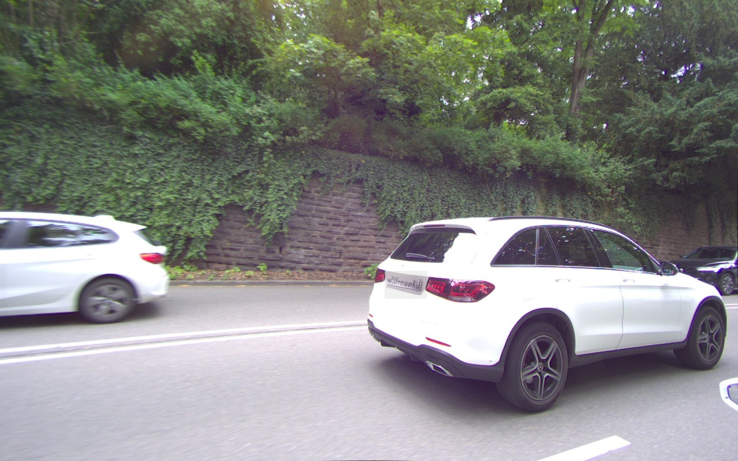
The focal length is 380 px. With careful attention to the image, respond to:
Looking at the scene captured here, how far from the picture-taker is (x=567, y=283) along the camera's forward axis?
135 inches

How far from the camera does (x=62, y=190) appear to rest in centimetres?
852

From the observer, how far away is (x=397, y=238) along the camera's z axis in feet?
9.57

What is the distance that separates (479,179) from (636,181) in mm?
9166

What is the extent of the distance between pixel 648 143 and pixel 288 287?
15.4 meters

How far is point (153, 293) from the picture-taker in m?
5.59

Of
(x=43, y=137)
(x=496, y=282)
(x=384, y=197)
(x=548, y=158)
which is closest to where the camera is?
(x=496, y=282)

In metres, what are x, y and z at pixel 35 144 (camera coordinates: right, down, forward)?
(-7.44, -1.89, 8.36)

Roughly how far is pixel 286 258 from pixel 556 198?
10826 mm

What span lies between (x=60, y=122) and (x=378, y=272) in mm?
9677

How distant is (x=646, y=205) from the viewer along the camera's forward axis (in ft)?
55.8

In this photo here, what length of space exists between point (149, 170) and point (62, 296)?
5138 mm

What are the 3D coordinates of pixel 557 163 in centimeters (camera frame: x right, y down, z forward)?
(718, -262, 1466)

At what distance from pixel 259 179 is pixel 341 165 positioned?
2532 millimetres

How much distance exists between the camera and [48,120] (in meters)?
8.51

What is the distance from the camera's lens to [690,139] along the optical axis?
14.7 meters

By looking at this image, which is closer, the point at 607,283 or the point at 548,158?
the point at 607,283

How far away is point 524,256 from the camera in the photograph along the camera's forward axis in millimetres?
3229

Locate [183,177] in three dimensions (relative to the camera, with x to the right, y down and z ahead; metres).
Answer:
(-4.80, -1.36, 9.65)

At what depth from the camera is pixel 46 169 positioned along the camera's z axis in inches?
333

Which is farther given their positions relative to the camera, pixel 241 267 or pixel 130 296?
pixel 241 267

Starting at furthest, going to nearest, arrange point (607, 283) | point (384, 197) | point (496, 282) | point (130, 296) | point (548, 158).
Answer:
point (548, 158), point (384, 197), point (130, 296), point (607, 283), point (496, 282)

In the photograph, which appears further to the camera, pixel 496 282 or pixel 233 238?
pixel 233 238
